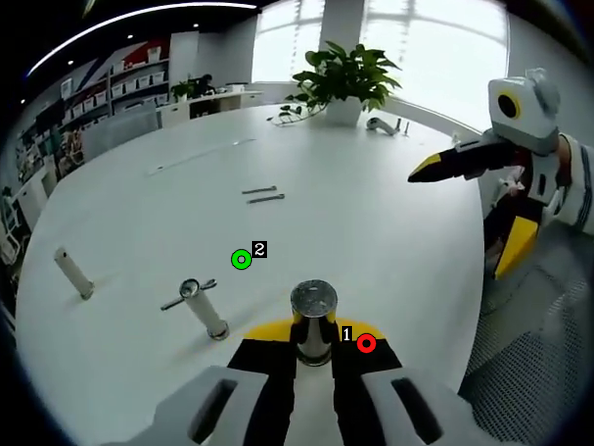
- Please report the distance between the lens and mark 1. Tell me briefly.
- 7.4 cm or so.
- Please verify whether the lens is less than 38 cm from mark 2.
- yep
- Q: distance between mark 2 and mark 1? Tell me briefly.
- It comes to 15.5 cm.
